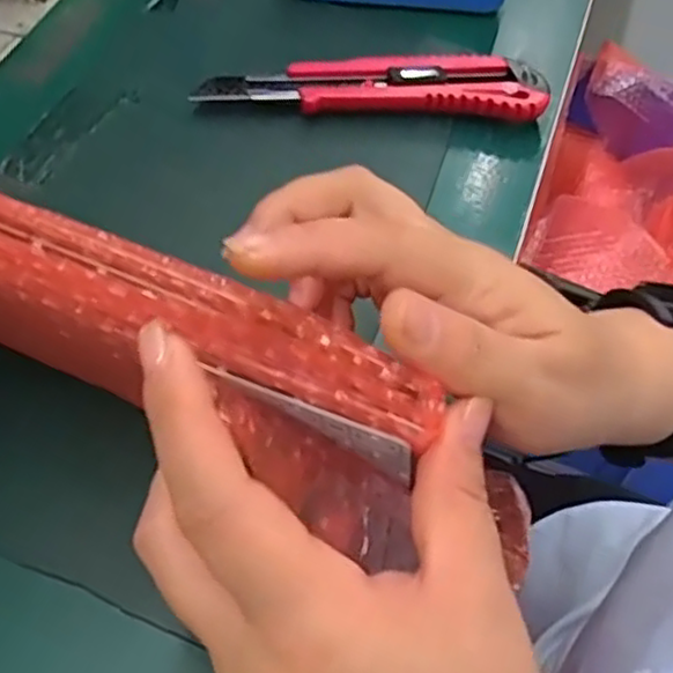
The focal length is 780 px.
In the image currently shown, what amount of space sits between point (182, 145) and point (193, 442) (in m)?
0.25

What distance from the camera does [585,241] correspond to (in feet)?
2.72

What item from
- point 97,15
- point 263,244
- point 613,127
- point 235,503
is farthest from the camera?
point 613,127

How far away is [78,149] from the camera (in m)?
0.39

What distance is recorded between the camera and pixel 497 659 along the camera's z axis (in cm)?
18.6

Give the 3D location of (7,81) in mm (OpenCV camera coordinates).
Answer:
(-177, -138, 422)

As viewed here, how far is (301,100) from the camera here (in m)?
0.40

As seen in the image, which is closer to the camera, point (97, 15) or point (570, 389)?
point (570, 389)

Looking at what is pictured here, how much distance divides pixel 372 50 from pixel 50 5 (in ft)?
0.63

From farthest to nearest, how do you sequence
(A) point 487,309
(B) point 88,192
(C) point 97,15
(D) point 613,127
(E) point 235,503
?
(D) point 613,127, (C) point 97,15, (B) point 88,192, (A) point 487,309, (E) point 235,503

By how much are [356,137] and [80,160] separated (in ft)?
0.46

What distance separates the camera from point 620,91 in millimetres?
970

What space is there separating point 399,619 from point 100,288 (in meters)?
0.12

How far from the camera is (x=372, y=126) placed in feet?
1.31

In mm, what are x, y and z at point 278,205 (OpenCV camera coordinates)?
(-18, -40, 236)

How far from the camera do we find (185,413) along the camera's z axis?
0.18m

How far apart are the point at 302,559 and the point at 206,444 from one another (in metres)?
0.03

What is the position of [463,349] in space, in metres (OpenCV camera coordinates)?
(0.034, 0.004, 0.208)

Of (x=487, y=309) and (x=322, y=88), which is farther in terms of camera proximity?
(x=322, y=88)

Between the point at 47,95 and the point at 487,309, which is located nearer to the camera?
the point at 487,309

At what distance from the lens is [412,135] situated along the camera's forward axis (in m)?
0.40

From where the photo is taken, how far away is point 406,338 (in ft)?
0.65
